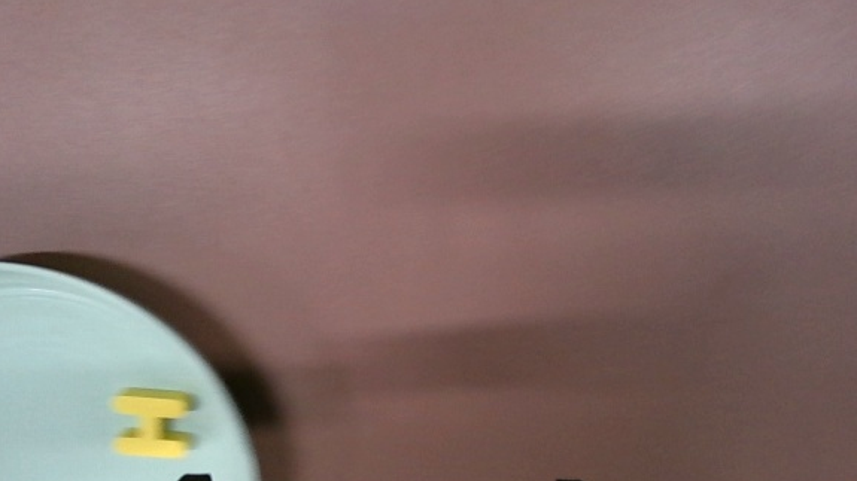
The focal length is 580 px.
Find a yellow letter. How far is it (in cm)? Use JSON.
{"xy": [154, 422], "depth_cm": 25.7}
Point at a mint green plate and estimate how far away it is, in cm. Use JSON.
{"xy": [29, 359], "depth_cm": 25.7}
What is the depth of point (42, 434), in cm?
26.7
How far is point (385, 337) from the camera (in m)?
0.258
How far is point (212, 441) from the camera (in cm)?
26.6
